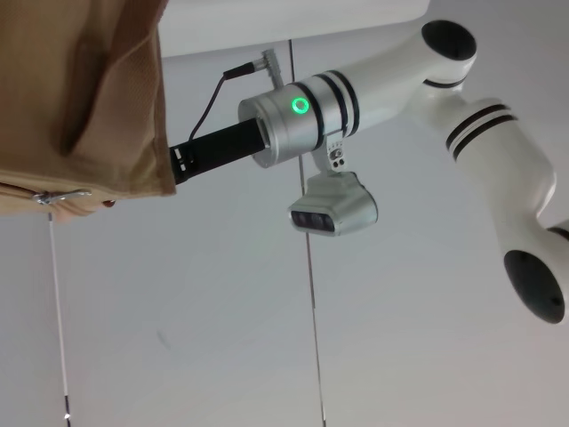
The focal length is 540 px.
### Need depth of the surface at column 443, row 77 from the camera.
479 mm.

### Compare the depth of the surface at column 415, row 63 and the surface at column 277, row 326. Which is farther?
The surface at column 277, row 326.

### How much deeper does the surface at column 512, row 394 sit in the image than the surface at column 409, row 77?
283 mm.

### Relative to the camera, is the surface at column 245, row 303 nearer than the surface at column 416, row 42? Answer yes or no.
No.

